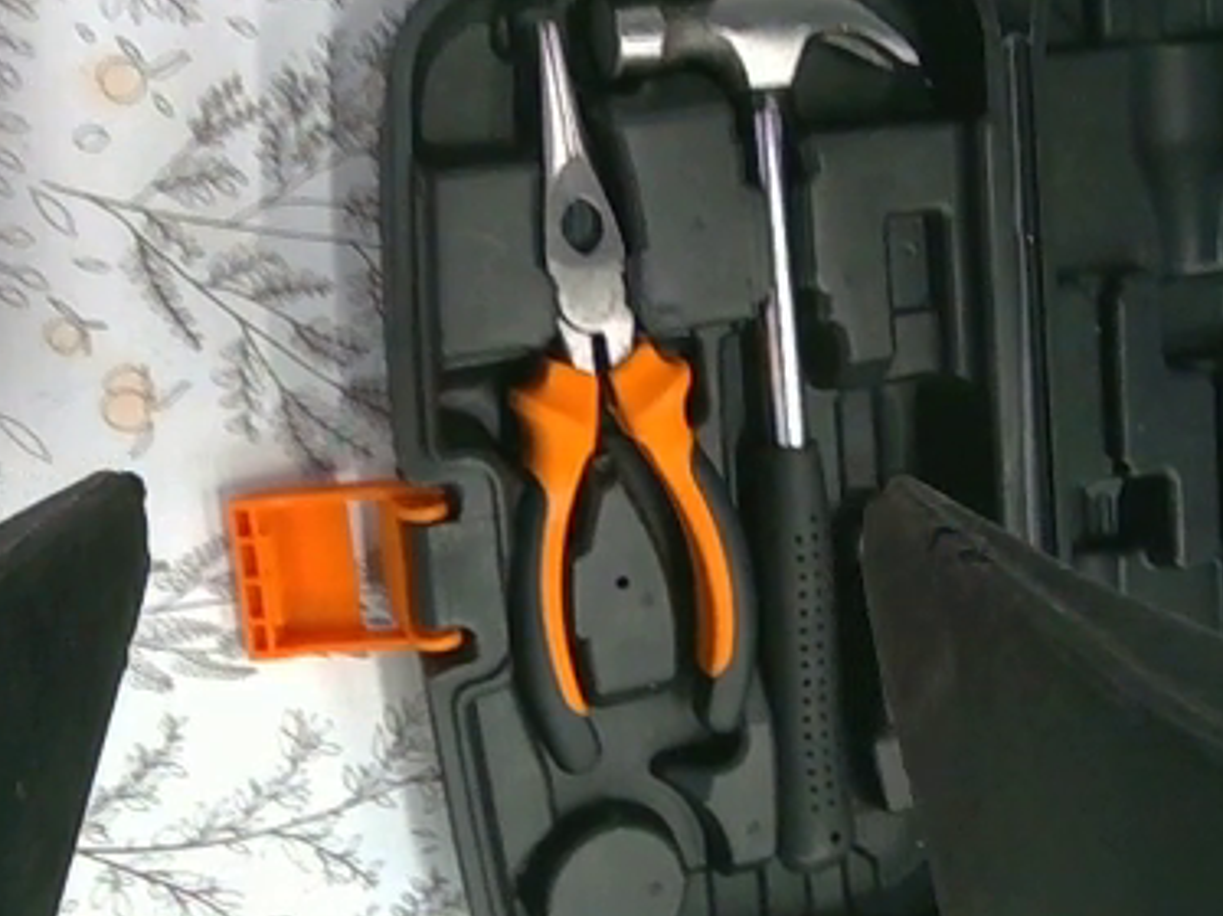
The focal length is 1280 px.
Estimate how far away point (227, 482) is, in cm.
28.0
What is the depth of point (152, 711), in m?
0.279
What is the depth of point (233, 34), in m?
0.271
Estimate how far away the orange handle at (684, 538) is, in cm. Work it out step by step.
Actual size ≈ 7.8 cm
Edge pixels: (642, 341), (714, 674)
Size in the image = √((714 - 642)² + (674 - 341)²) = 341 px
Distance from the camera = focal length × actual size / size in the image = 1280 × 7.8 / 341 = 29.3 cm
